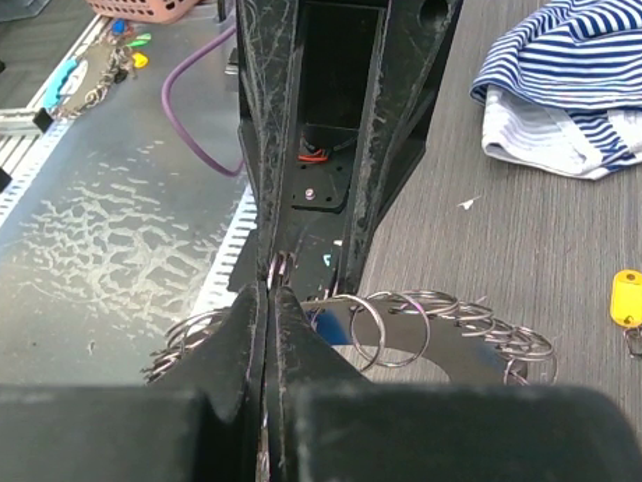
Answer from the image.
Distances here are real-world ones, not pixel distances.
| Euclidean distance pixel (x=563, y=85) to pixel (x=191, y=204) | 15.5 in |
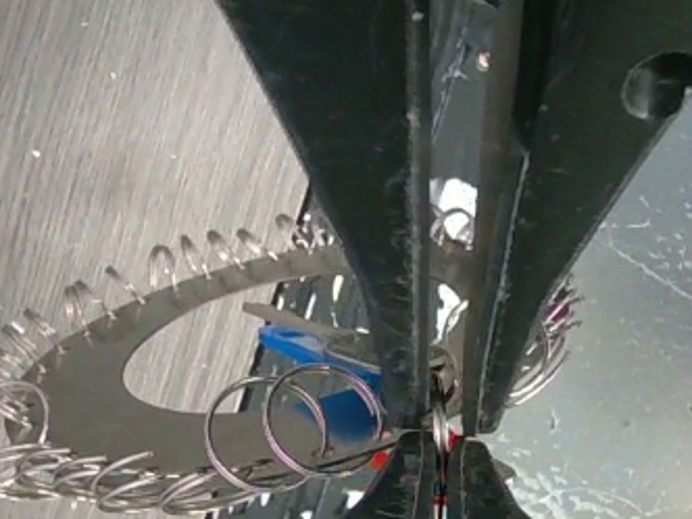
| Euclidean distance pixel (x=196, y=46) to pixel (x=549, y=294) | 13.2 in |
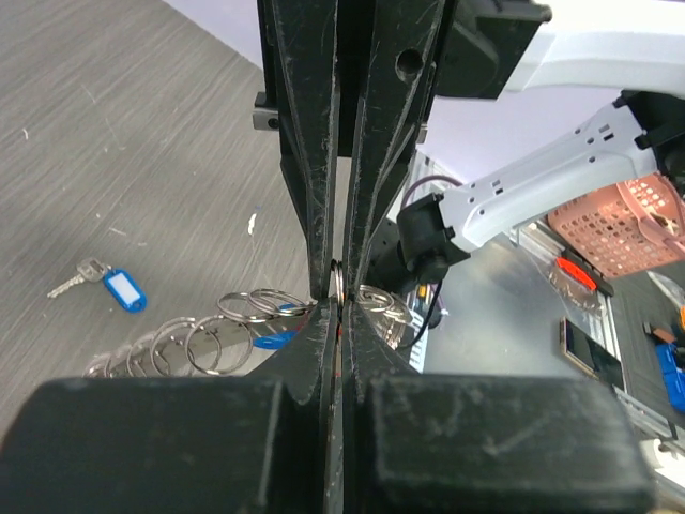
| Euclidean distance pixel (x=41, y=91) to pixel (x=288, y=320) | 18.7 in |
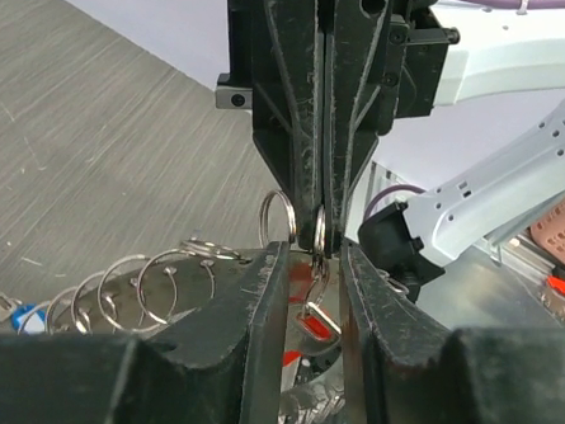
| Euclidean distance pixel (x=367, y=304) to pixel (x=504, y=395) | 2.5 in |
